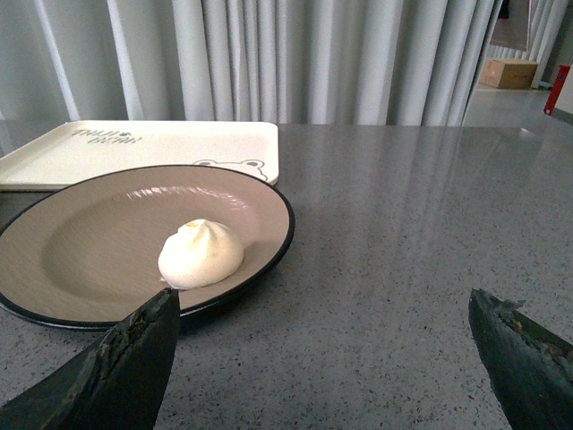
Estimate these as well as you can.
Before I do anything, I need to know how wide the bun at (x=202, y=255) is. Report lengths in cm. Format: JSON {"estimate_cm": 6.0}
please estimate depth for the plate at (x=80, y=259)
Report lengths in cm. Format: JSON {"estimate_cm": 28.3}
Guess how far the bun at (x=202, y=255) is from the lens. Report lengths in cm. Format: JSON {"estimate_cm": 23.0}
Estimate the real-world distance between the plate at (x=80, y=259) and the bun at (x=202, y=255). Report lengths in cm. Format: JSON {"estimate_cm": 12.3}
